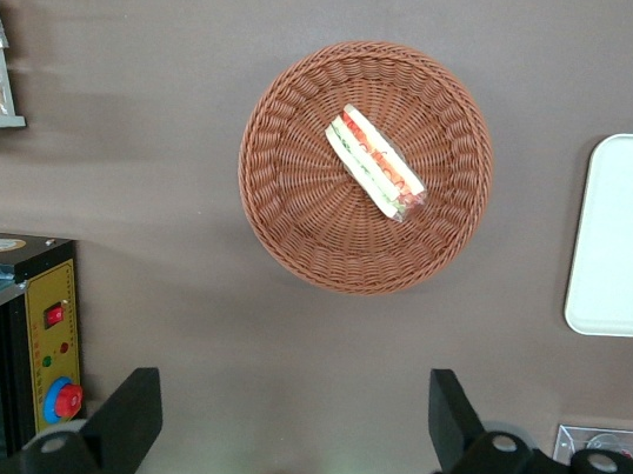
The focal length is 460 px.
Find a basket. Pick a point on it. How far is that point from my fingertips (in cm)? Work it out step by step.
Where the fingertips would meet: at (298, 375), depth ≈ 16.3 cm
Basket: at (312, 217), depth ≈ 59.1 cm
Forward = object depth − fingertip depth = 59.1 − 16.3 = 42.8 cm
Right of the fingertips ≈ -1.4 cm
Down from the fingertips ≈ -6.9 cm
Distance = √(forward² + right² + down²) = √(42.8² + (-1.4)² + (-6.9)²) = 43.4 cm
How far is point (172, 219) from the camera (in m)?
0.610
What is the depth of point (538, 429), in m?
0.659
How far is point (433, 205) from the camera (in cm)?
57.8
